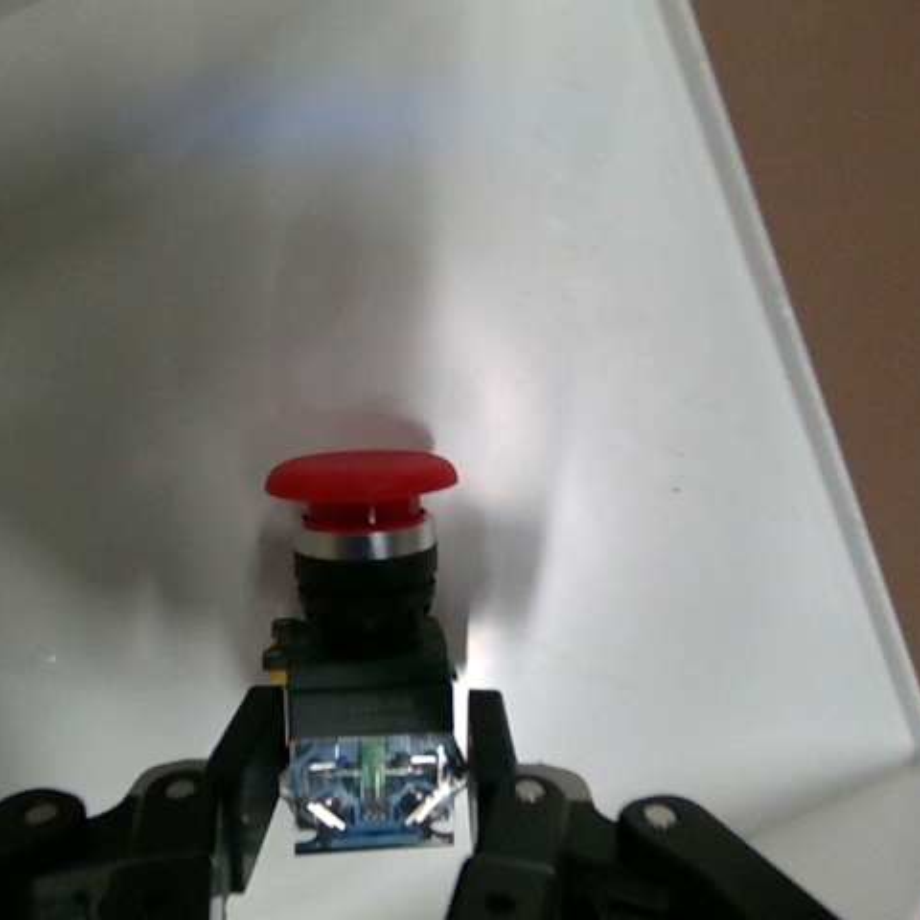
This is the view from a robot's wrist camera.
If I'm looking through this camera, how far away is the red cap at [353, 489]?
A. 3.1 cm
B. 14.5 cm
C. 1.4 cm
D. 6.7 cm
B

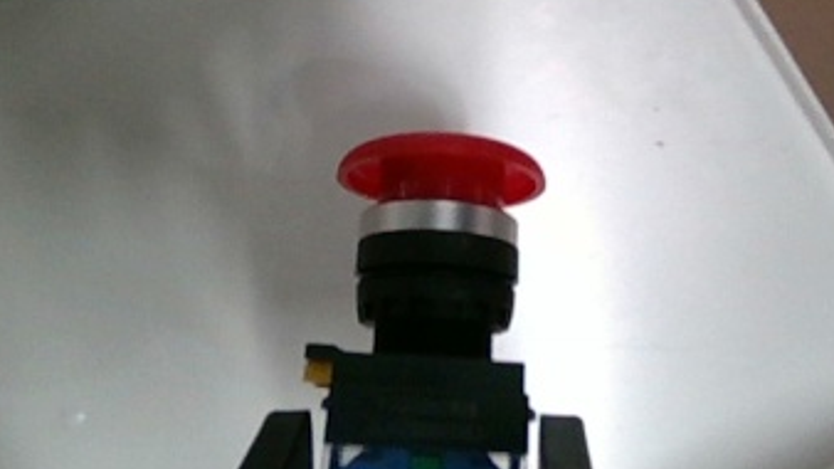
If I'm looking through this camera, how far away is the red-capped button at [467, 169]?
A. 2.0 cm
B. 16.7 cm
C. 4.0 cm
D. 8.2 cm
B

